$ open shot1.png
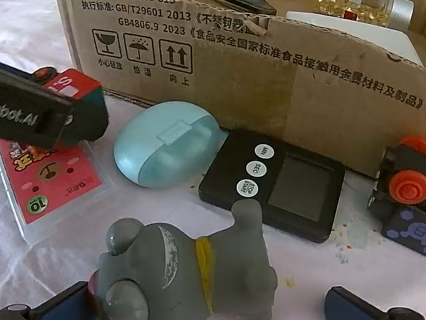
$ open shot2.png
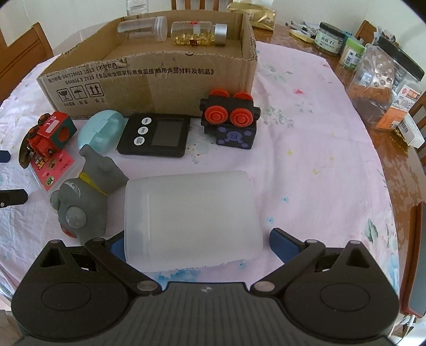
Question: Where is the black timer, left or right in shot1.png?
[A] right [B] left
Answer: [A] right

